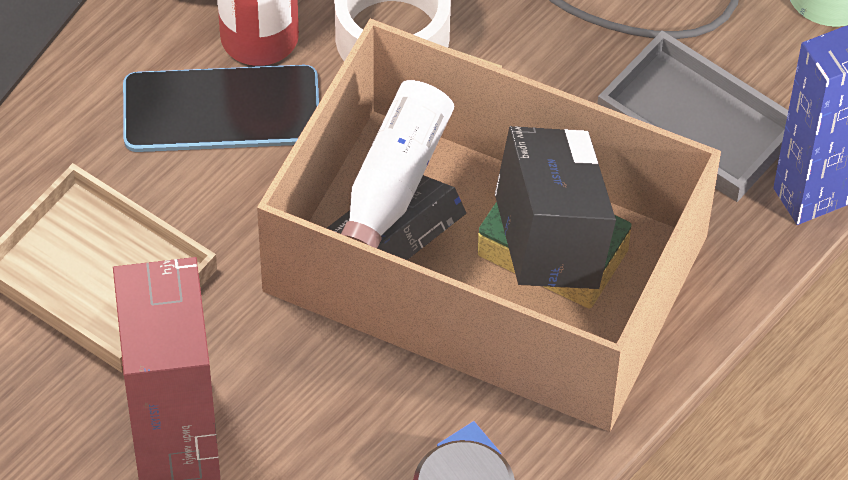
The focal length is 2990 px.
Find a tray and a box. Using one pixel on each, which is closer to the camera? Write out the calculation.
Tray: pixel (701, 109), depth ≈ 247.4 cm
Box: pixel (167, 370), depth ≈ 213.3 cm
Compare the depths: 213.3 < 247.4
Answer: box
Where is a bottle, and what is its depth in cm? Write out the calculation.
Pixel: (397, 160)
Opposite edges: (359, 240), (432, 86)
Size in the image = √((432 - 359)² + (240 - 86)²) = 170 px
Real size ≈ 13.8 cm
Depth = focal length × real size / size in the image = 2990 × 13.8 / 170 = 242.7 cm
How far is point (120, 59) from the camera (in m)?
2.499
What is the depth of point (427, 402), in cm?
232.1
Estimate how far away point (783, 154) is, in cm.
238.6
